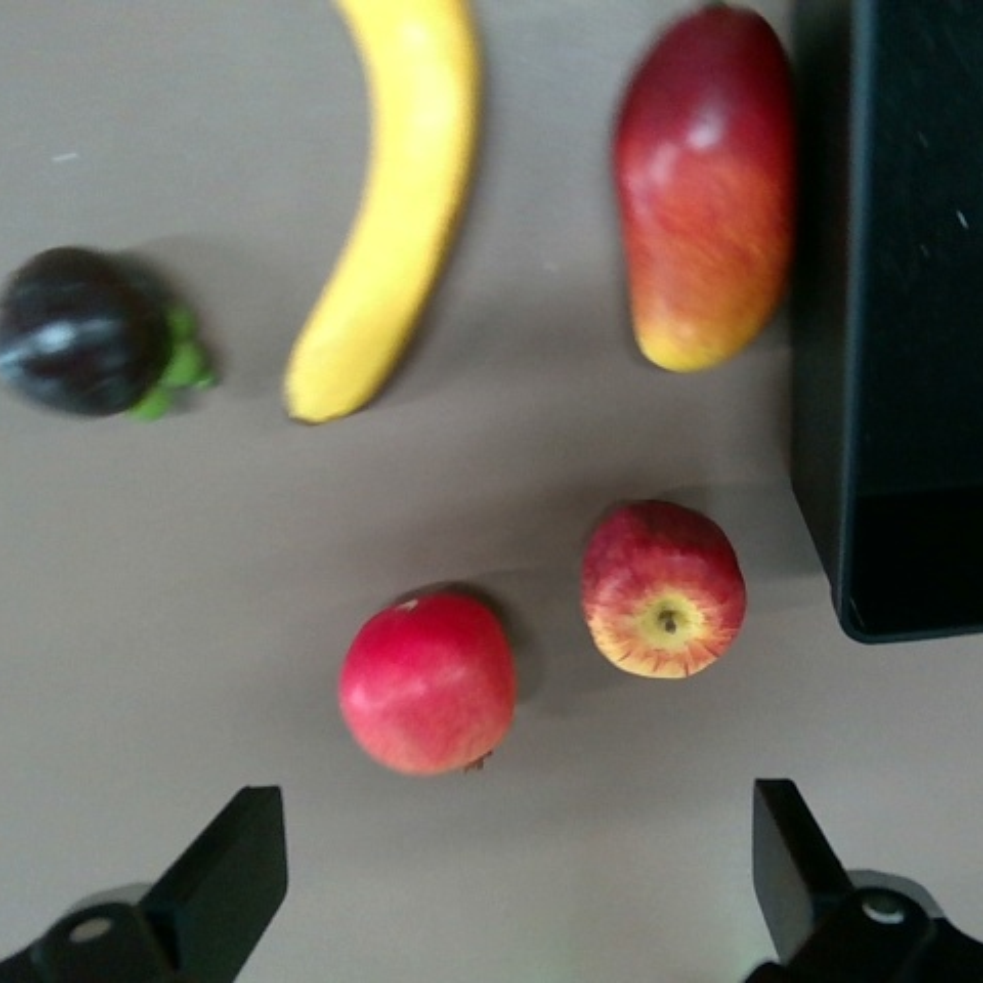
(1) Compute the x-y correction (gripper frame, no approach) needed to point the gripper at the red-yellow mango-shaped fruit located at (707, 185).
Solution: Right by 0.053 m, then up by 0.155 m
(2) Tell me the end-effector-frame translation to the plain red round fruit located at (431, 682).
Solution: Left by 0.049 m, then down by 0.028 m, then forward by 0.164 m
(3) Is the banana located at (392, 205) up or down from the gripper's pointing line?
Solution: Up
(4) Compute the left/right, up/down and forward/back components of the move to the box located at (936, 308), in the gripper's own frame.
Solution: Right by 0.161 m, then up by 0.127 m, then forward by 0.176 m
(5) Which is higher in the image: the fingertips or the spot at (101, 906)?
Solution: The fingertips
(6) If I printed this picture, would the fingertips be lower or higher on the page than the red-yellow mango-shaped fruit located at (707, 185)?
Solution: Lower
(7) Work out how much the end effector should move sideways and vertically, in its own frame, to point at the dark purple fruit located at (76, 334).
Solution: Left by 0.165 m, then up by 0.110 m
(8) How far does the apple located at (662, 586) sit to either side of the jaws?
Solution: Right by 0.045 m
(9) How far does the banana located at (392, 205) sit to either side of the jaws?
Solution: Left by 0.053 m
